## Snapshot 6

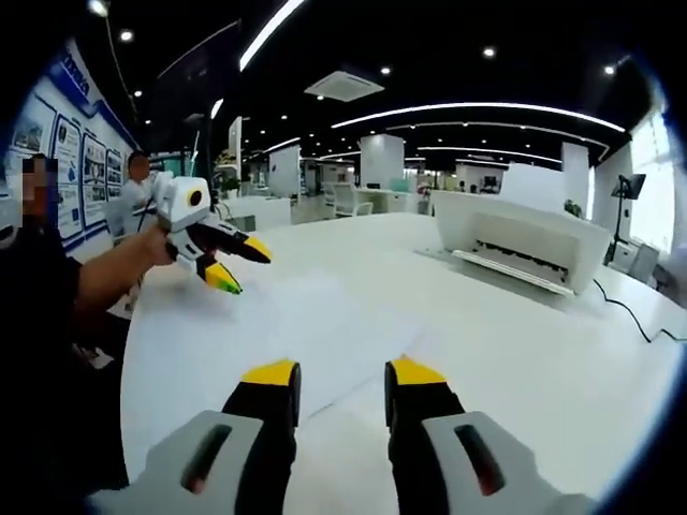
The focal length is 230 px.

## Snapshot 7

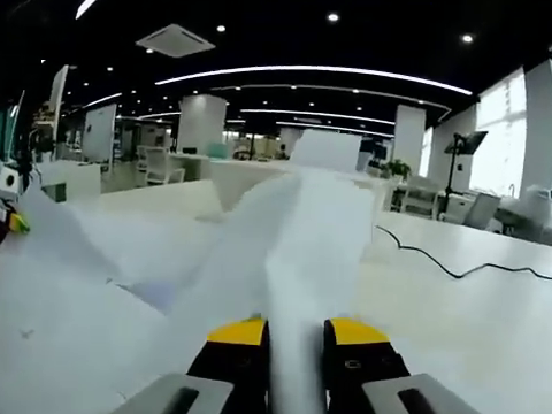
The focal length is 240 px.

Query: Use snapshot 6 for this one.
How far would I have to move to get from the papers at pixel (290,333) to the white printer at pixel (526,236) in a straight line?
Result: around 0.467 m
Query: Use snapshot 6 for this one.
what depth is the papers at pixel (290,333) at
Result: around 0.237 m
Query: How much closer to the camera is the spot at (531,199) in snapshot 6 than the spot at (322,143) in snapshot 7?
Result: 0.327 m
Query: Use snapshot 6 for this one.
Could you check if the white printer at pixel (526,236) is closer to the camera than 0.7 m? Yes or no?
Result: yes
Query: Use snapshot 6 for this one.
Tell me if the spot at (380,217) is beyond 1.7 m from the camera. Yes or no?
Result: no
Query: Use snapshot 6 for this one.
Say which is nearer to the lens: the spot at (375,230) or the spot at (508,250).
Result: the spot at (508,250)
